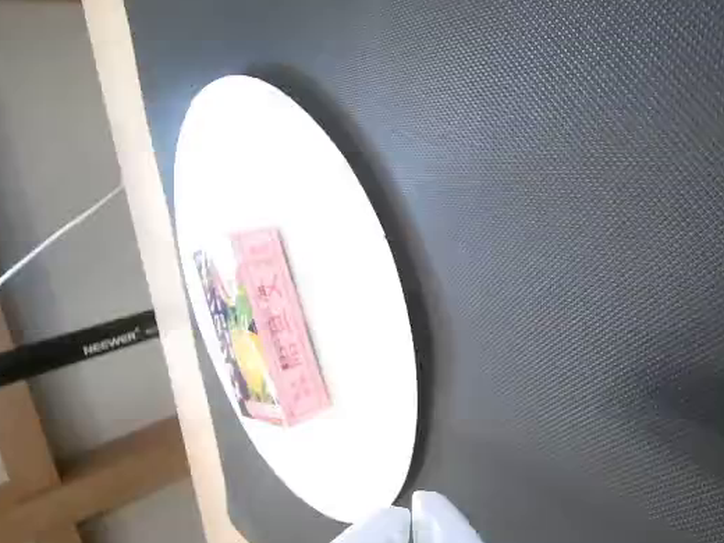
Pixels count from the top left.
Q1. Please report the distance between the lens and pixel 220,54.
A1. I'd say 22.0 cm.

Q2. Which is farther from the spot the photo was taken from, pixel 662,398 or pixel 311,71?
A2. Pixel 311,71 lies farther out.

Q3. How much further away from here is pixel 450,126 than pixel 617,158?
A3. That's about 3.0 cm.

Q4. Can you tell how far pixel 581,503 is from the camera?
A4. Its depth is about 16.1 cm.

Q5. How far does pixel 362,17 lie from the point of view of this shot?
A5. It's 16.6 cm away.

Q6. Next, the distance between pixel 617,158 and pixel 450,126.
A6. approx 4.1 cm

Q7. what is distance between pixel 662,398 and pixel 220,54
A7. Looks like 15.9 cm.

